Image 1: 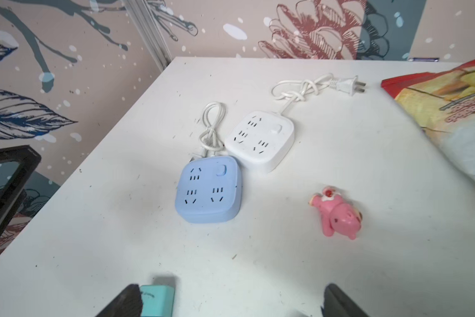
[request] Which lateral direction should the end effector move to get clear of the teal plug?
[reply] right
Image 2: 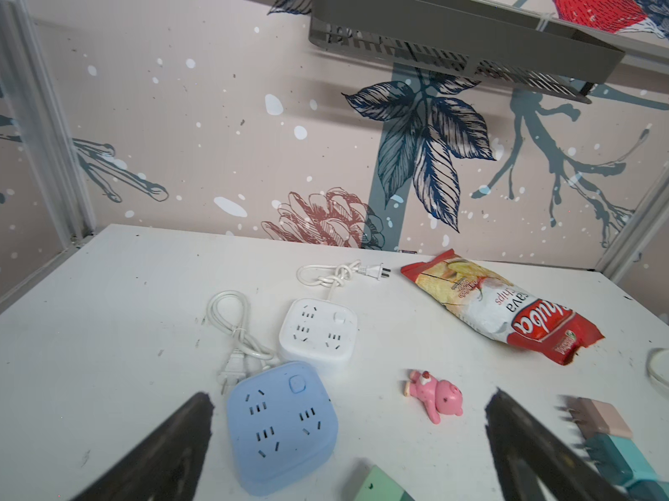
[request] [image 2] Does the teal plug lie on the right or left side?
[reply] right
